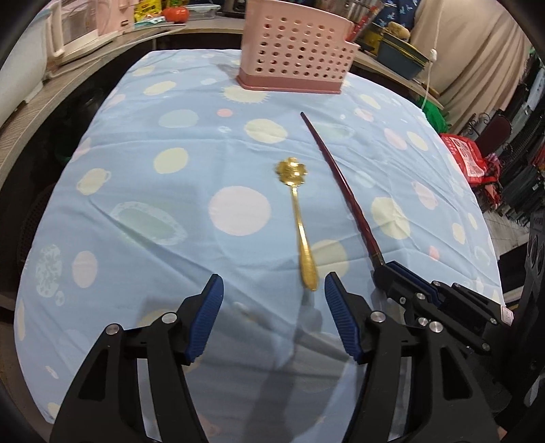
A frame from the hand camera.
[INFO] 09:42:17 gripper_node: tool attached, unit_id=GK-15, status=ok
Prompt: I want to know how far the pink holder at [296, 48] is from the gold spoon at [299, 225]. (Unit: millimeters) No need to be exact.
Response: 252 millimetres

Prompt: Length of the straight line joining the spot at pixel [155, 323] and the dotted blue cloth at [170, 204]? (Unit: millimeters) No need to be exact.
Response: 109 millimetres

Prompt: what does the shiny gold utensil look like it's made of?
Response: It looks like it's made of metal.

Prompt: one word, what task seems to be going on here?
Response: Grasping

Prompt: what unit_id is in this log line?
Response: It's GK-15

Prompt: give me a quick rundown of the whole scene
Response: A black gripper is over a table with a light blue spotted cloth, where a gold utensil and a dark thin stick are lying. A pink perforated basket is at the far edge of the table. There's a counter with household items on the left and a beige curtain on the right.

